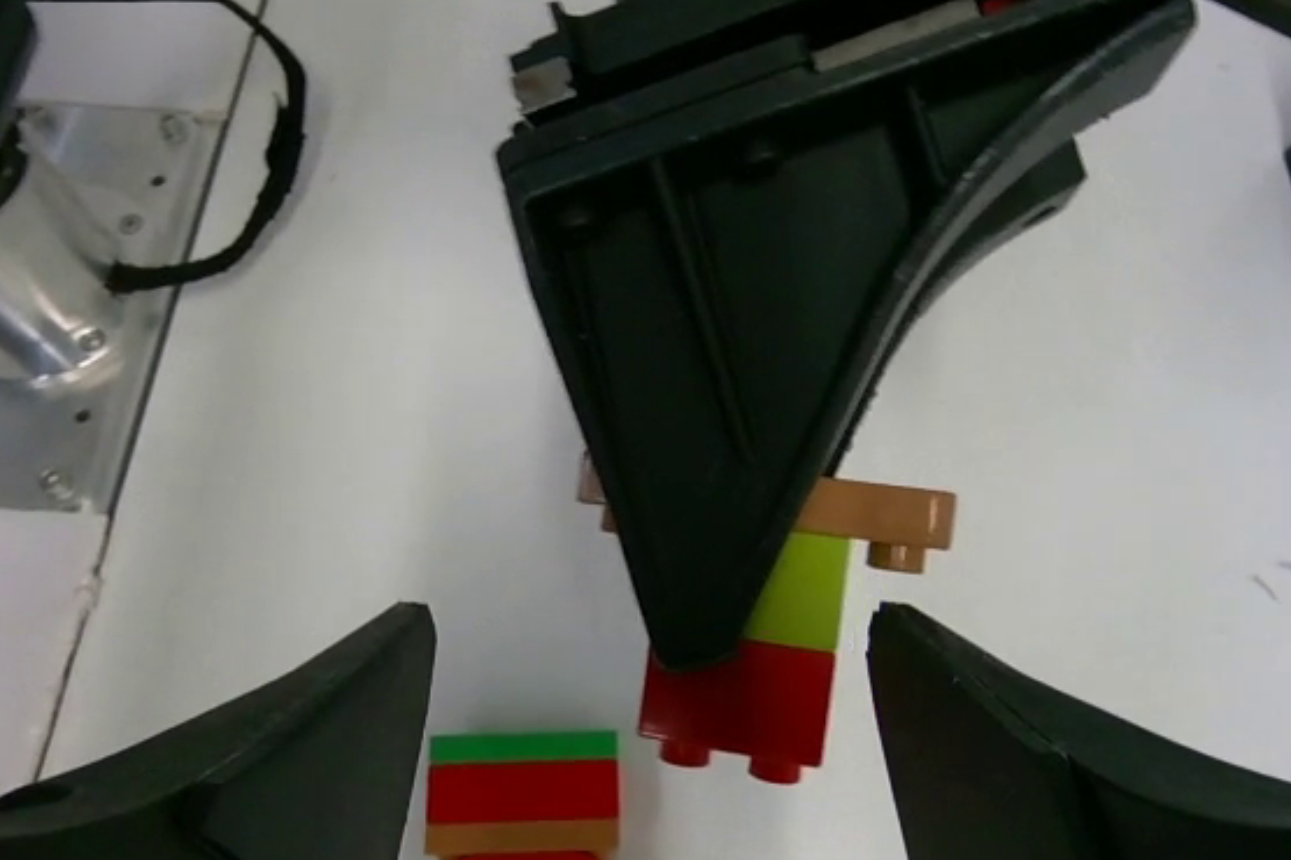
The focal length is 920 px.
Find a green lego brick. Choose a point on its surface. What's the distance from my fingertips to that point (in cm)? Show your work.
Where the fingertips would meet: pixel (648, 630), depth ≈ 14.9 cm
Green lego brick: pixel (796, 614), depth ≈ 15.0 cm
Forward = object depth − fingertip depth = 15.0 − 14.9 = 0.1 cm
Right of the fingertips ≈ 2.4 cm
Down from the fingertips ≈ -0.2 cm
Distance = √(forward² + right² + down²) = √(0.1² + 2.4² + (-0.2)²) = 2.4 cm
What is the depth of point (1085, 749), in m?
0.087
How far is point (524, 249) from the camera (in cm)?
13.7
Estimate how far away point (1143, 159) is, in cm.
44.9
